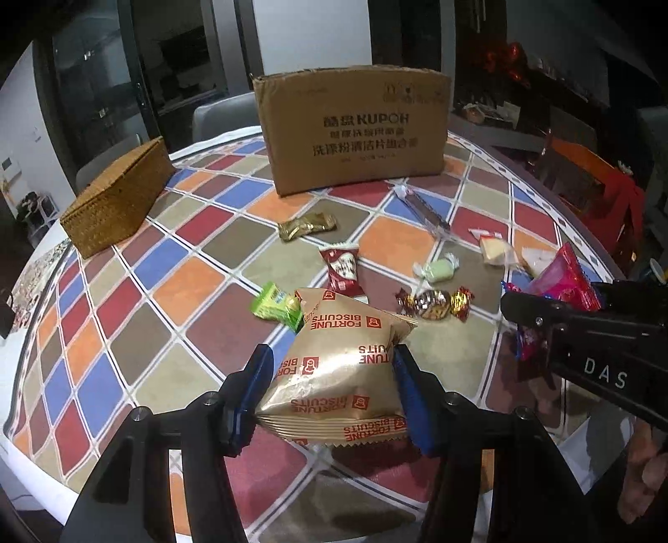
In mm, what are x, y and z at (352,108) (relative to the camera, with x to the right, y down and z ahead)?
(24, -192, 233)

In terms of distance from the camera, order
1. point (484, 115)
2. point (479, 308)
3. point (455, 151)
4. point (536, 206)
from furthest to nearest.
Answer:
point (484, 115) → point (455, 151) → point (536, 206) → point (479, 308)

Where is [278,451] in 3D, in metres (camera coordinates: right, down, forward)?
(-0.032, 0.103, 0.132)

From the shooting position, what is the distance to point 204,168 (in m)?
0.43

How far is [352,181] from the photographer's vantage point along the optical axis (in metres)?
0.31

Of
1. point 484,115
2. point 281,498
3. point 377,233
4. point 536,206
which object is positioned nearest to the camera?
point 281,498

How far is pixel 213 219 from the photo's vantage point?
29.9 cm

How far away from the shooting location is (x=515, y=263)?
0.656 feet

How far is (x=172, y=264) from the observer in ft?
0.83

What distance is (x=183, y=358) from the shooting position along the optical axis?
0.18 meters

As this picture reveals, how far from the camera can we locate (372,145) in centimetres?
27.3

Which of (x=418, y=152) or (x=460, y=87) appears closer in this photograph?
(x=418, y=152)

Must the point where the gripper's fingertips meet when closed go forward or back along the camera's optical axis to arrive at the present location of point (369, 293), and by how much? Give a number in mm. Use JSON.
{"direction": "forward", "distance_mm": 73}

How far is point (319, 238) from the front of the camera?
0.826 feet

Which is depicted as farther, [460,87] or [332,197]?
[460,87]

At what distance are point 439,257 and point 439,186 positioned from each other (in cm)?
14.3

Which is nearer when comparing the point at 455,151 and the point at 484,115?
the point at 455,151

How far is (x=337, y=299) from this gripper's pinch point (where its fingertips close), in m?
0.03

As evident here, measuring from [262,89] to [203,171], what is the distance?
282mm

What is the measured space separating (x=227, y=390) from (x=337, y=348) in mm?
43

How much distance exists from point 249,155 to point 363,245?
1.135 feet

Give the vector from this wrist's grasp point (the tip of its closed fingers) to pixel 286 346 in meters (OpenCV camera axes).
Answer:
(-0.032, 0.010, 0.050)

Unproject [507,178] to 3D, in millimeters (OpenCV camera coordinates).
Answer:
(290, -174, 323)

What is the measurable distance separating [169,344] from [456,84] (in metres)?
2.77

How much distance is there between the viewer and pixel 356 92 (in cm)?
21.9

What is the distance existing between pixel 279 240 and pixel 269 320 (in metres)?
0.09

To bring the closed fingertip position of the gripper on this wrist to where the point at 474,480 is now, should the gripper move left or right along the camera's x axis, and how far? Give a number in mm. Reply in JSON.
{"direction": "right", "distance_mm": 34}
